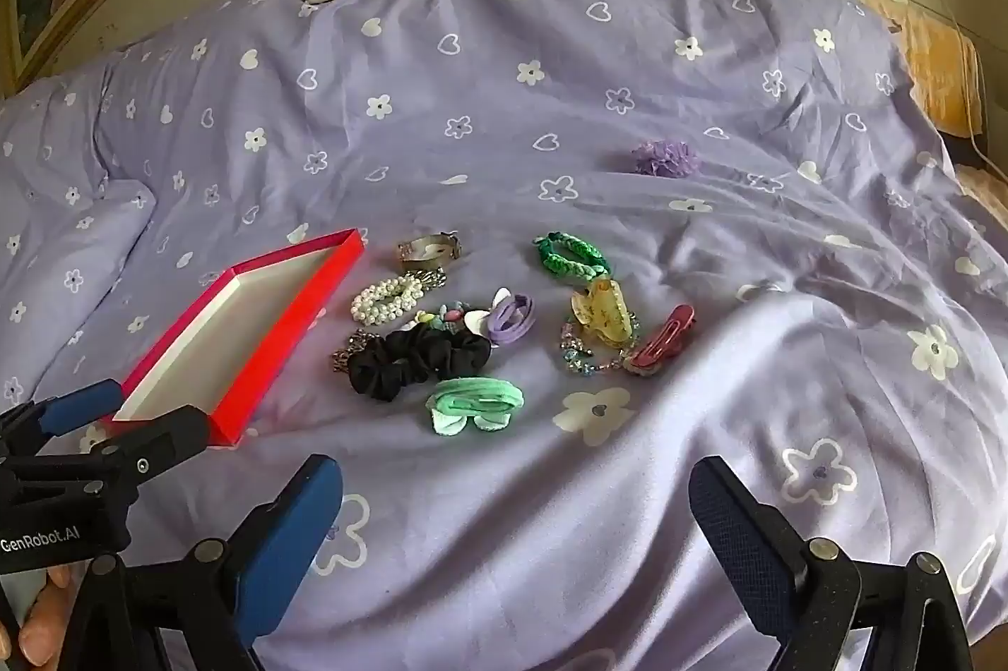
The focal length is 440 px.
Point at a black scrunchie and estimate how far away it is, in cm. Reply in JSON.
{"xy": [393, 367], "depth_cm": 24.6}
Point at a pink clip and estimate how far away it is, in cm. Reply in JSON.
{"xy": [667, 342], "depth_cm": 24.2}
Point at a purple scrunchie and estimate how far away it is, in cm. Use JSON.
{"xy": [660, 157], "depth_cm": 43.0}
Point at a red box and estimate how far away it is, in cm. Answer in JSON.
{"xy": [216, 361], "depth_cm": 34.5}
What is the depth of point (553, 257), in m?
0.339
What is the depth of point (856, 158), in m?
0.444
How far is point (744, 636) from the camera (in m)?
0.123
